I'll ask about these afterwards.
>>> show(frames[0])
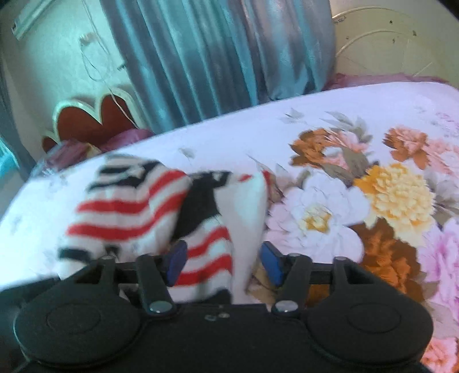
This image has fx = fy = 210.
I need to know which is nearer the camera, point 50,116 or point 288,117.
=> point 288,117
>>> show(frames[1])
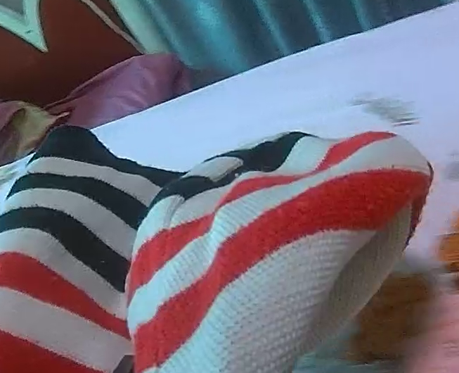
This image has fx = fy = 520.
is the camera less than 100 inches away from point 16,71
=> yes
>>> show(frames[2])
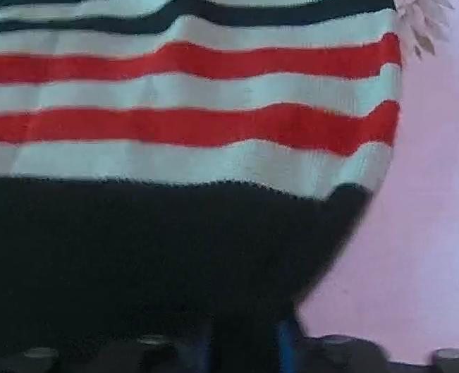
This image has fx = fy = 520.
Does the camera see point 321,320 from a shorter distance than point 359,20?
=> yes
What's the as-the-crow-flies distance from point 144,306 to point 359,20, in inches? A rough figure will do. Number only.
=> 6
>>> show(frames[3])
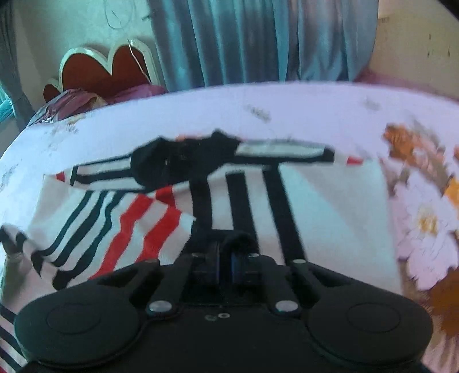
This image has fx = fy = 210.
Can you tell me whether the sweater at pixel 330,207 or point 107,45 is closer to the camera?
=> sweater at pixel 330,207
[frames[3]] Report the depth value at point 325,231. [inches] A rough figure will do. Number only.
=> 6
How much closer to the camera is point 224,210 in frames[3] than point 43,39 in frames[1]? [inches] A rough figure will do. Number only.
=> 58
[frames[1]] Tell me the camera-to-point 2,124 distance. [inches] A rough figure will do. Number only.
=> 60
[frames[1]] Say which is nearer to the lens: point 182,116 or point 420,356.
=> point 420,356
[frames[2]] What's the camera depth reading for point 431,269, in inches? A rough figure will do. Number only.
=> 6
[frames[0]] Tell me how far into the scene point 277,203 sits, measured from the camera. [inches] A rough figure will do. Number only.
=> 10
